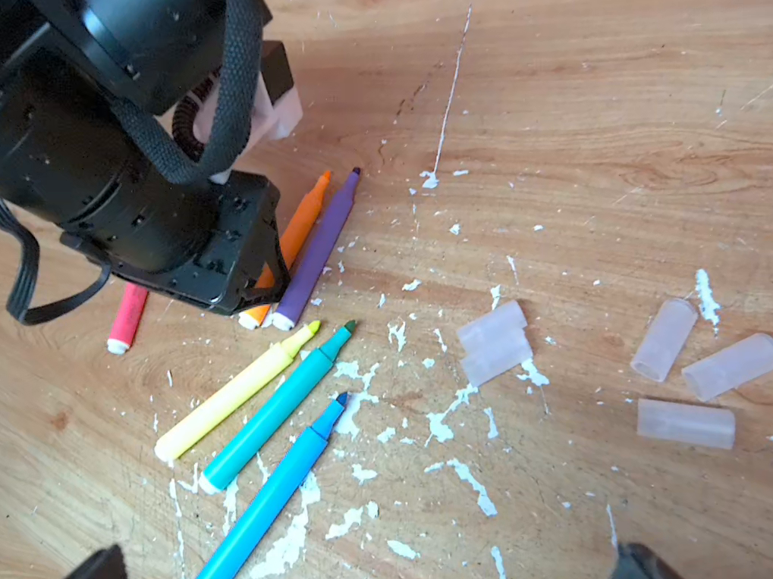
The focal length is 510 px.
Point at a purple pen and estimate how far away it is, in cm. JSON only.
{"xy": [334, 217], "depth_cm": 35.8}
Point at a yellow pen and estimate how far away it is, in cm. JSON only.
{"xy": [278, 357], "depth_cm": 31.6}
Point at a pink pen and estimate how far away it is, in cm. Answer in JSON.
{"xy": [131, 309], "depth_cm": 39.0}
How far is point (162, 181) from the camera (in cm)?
22.7
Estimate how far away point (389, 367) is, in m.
0.296
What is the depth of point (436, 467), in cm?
26.0
